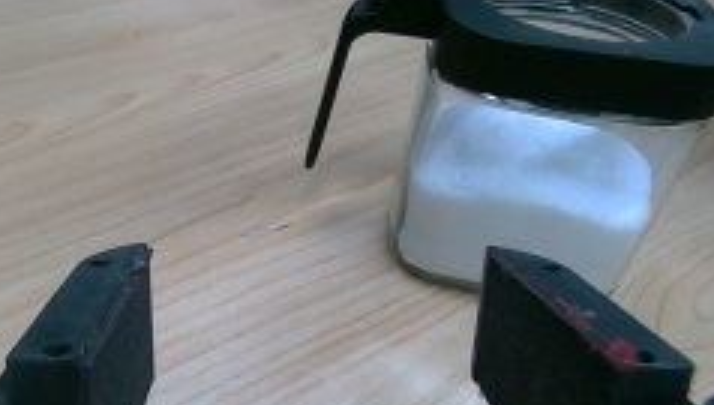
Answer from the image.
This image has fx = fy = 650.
What distance is point (694, 223) from the camera at? (Unit: millimeters)
about 263 mm
Point (211, 226) closer than 98 mm to the lens?
no
Which is further off, point (523, 301) or the jar near (544, 181)?
the jar near (544, 181)
Which one is more in the foreground, point (166, 265) or point (166, 172)?
point (166, 265)
Ranking point (313, 379) and point (475, 289) by distance from the camera, which comes out farther?
point (475, 289)
